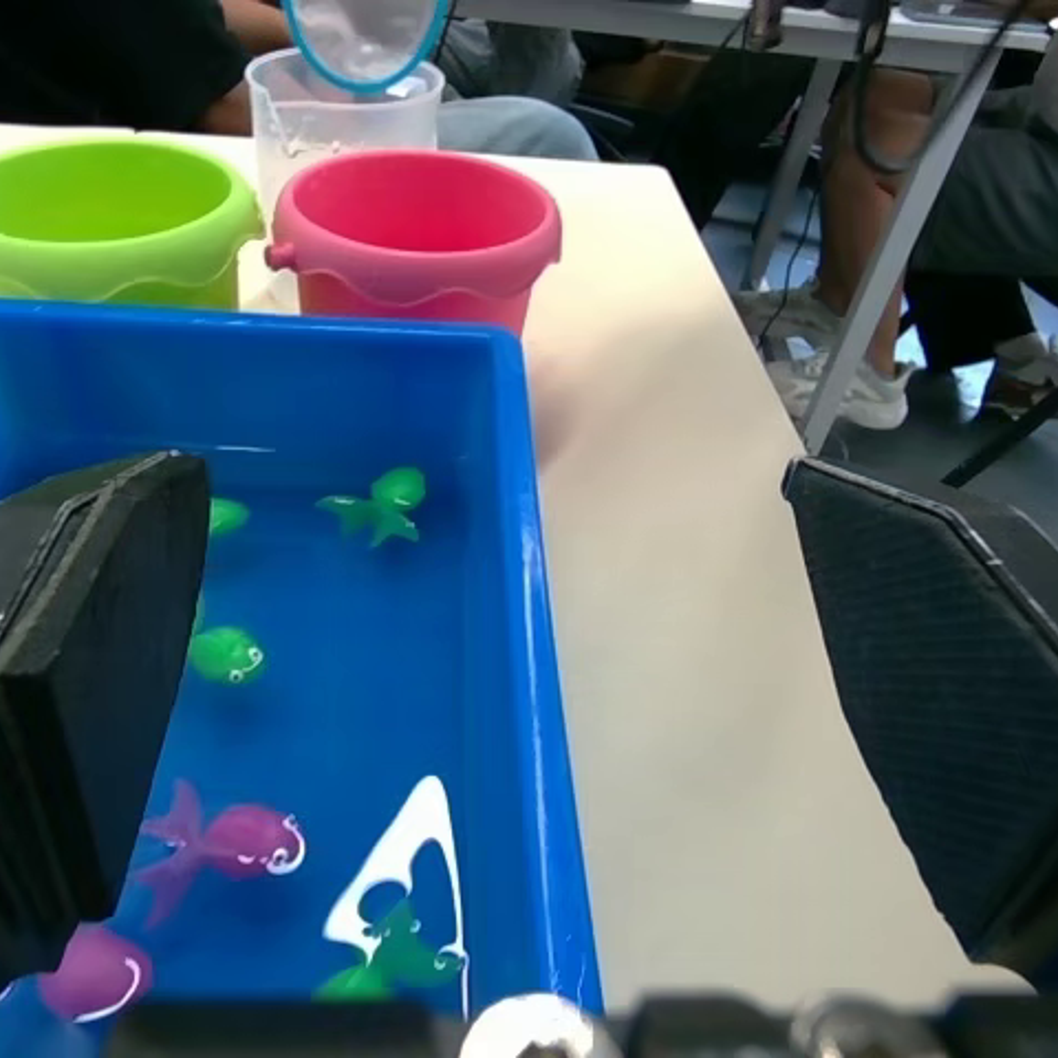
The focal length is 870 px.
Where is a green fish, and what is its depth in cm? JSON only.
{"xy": [400, 490], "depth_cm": 30.8}
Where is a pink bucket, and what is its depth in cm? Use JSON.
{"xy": [375, 265], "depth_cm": 31.3}
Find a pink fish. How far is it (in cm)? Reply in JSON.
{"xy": [254, 838], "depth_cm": 21.1}
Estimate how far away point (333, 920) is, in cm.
20.4
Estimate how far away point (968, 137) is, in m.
1.179
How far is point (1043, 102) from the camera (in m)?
1.125
